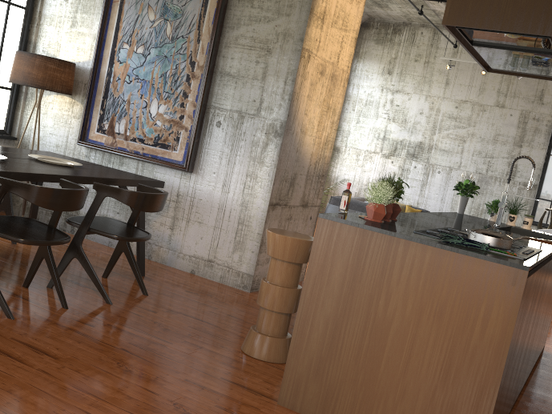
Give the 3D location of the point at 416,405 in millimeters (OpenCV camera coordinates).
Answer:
(810, 1153, 4216)

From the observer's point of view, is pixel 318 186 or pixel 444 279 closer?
pixel 444 279

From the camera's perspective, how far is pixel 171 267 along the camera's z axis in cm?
802

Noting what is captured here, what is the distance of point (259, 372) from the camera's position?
5.11 metres

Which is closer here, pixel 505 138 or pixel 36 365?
pixel 36 365

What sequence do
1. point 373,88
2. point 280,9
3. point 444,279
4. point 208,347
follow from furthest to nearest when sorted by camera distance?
point 373,88 → point 280,9 → point 208,347 → point 444,279

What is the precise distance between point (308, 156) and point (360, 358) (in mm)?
4125

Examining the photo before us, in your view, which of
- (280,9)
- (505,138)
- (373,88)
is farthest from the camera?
(373,88)

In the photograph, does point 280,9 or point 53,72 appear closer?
point 280,9

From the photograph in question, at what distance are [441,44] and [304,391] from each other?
14.9m

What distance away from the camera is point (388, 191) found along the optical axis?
4.75 meters

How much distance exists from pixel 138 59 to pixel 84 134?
1.18 metres

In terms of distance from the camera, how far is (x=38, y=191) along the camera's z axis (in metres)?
4.95

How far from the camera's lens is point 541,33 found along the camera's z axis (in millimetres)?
3998

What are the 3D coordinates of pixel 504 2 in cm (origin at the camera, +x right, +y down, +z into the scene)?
(128, -115, 408)

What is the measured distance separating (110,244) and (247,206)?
74.5 inches

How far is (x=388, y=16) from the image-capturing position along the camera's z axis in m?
18.1

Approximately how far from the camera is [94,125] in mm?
8424

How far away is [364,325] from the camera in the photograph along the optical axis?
435 centimetres

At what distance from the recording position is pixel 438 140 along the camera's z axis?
17934 mm

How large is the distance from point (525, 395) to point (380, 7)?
12.8 meters

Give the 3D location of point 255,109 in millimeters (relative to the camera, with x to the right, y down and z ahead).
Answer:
(-225, -1047, 7593)

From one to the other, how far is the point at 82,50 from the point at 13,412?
5910 millimetres
